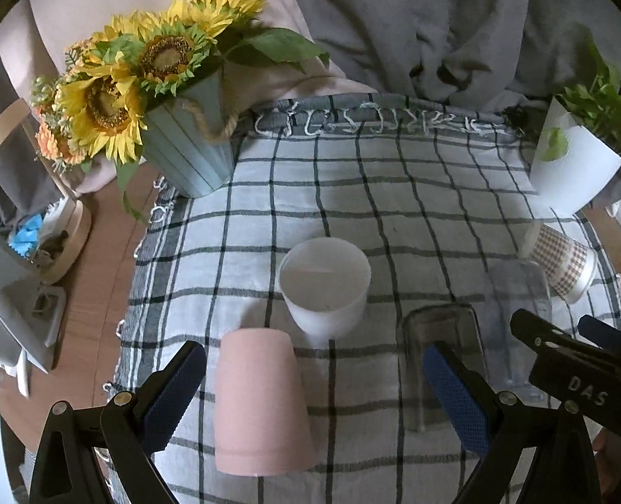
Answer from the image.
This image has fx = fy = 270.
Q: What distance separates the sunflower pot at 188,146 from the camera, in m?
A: The depth is 0.266 m.
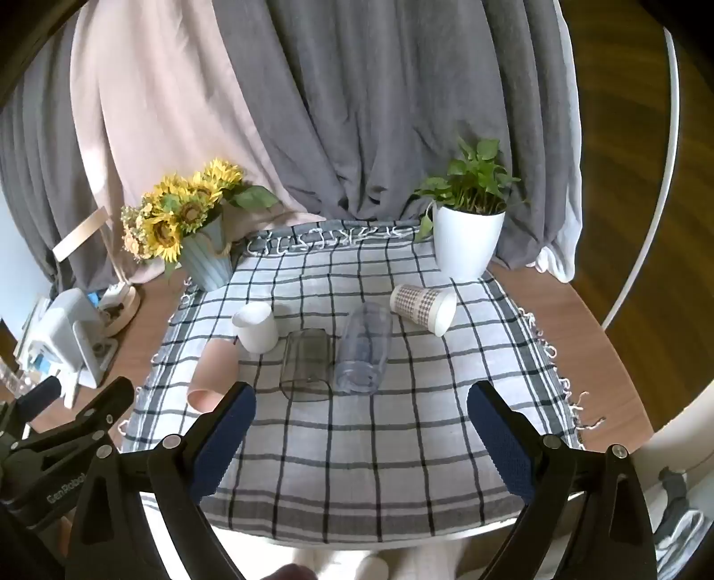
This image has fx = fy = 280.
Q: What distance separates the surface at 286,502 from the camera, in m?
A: The depth is 0.259 m.
